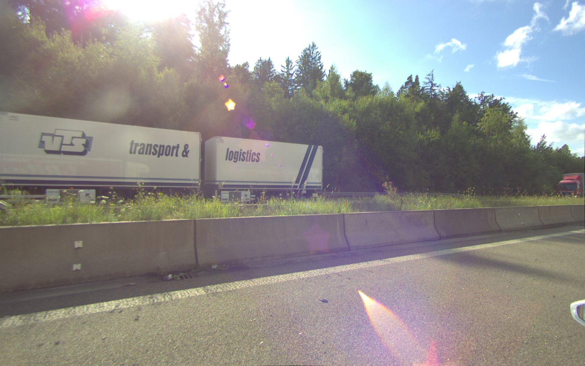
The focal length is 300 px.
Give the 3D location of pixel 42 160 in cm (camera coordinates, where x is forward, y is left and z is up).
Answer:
(1318, 1109, 103)

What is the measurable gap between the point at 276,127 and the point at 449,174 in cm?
3047

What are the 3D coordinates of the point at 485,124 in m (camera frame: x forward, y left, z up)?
(53.05, -33.71, 10.29)

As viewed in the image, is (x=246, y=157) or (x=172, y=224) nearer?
(x=172, y=224)

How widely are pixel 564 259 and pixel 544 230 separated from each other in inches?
208

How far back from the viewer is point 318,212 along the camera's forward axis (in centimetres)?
698

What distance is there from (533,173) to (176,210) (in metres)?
74.9

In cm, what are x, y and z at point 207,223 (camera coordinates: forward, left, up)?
(563, 165, -69)

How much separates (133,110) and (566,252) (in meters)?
27.1

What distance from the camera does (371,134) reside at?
36.3 metres

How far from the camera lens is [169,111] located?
25.5 meters

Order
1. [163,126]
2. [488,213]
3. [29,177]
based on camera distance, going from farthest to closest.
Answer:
1. [163,126]
2. [29,177]
3. [488,213]

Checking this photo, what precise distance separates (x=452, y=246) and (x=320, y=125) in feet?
85.1

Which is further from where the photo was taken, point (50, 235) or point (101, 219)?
point (101, 219)

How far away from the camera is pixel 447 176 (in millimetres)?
46722

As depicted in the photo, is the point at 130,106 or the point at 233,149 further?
the point at 130,106

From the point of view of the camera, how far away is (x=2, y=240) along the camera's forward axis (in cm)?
416

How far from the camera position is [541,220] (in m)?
12.7

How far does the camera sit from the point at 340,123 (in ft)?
111

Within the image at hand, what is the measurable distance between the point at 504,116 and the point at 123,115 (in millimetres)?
58120

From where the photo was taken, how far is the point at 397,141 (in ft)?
122

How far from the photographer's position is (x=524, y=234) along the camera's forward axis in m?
9.54

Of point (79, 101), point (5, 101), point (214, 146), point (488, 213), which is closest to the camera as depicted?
point (488, 213)
